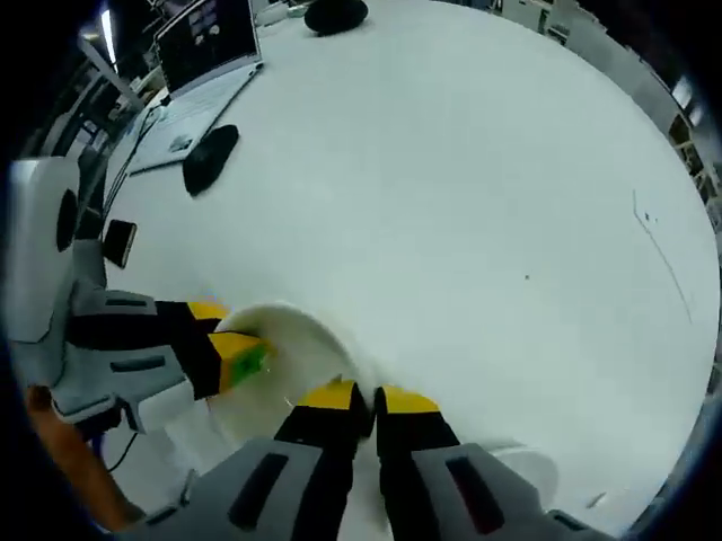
Q1. Estimate depth: point 475,99.
a. 8.0 in b. 13.0 in c. 4.9 in d. 21.1 in
A1. a.

Q2. Report the point-to-point distance between point 249,131 and point 475,99.
a. 11.2 in b. 1.1 in c. 2.4 in d. 5.2 in
A2. a.

Q3. whats closer to the camera point 249,131 or point 544,174
a. point 249,131 b. point 544,174
A3. b.

Q4. For the log: distance between point 265,389 and point 544,174?
a. 11.8 in b. 5.7 in c. 2.7 in
A4. a.

Q5. What's the camera depth reading for point 467,238?
a. 6.7 in b. 4.5 in c. 10.2 in
A5. a.

